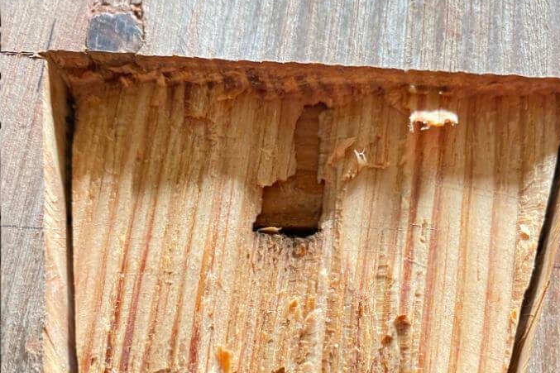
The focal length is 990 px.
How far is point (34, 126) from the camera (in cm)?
18.2
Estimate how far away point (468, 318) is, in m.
0.18
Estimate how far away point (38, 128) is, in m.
0.18
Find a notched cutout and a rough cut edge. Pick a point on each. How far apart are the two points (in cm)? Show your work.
Notched cutout: at (299, 188), depth ≈ 18.9 cm
Rough cut edge: at (294, 75), depth ≈ 18.3 cm
Gap across the image ≈ 2.0 cm
Depth gap = 18.9 - 18.3 = 0.6 cm
Total distance = √(gap across the image² + depth gap²) = √(2.0² + 0.6²) = 2.1 cm
